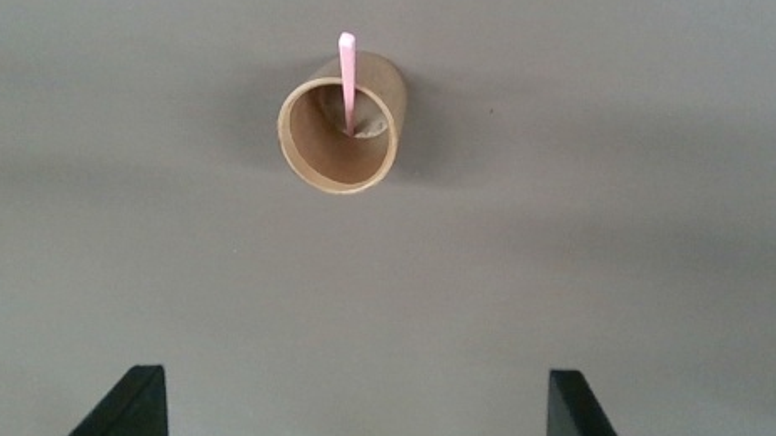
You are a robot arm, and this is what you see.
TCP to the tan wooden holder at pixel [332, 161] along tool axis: 322 millimetres.
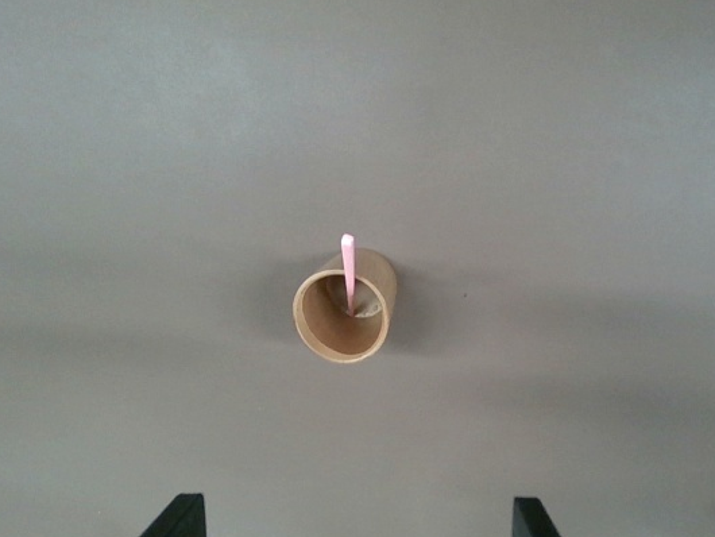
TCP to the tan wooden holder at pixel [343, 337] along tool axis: 324 millimetres.
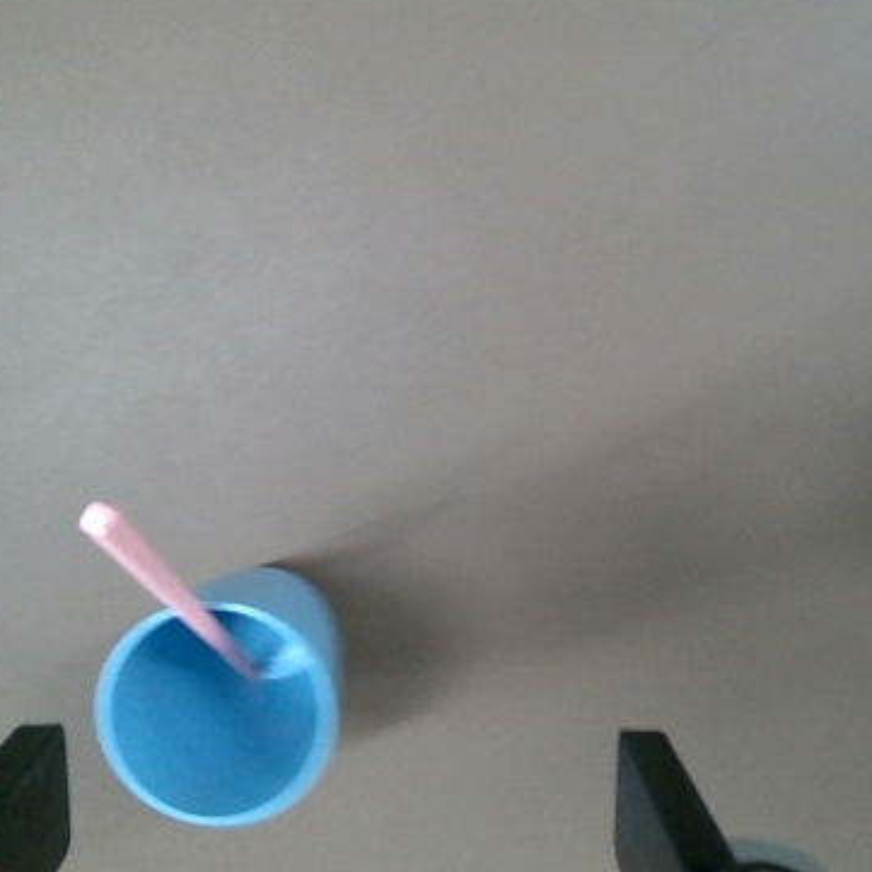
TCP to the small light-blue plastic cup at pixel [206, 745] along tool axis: 187 millimetres.
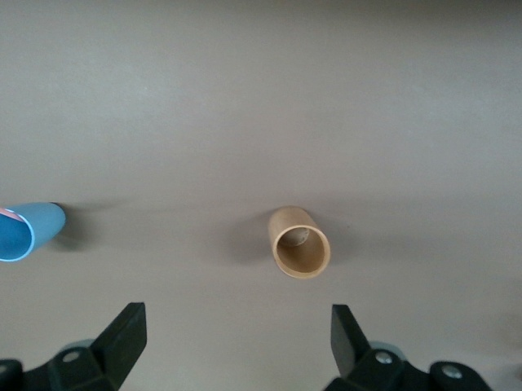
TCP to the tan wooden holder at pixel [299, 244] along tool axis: 382 millimetres.
